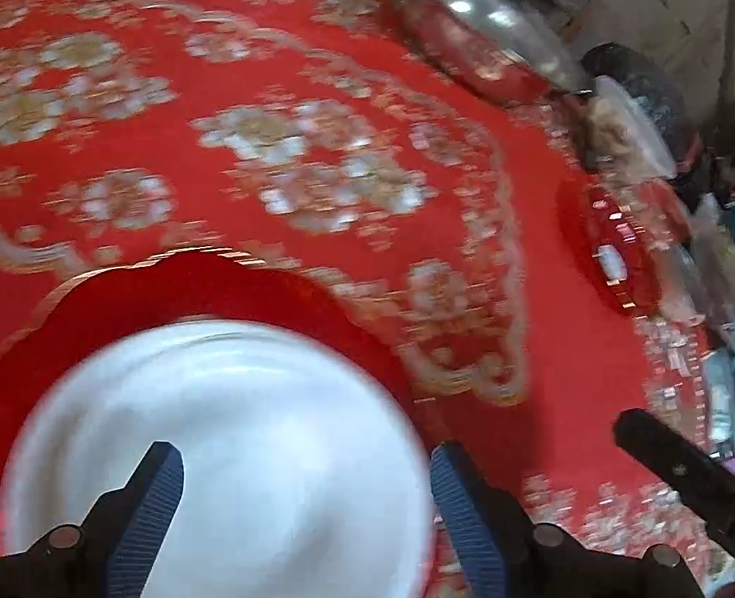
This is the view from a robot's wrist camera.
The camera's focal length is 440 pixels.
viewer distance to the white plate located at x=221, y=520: 149 mm
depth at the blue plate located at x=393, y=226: Not found
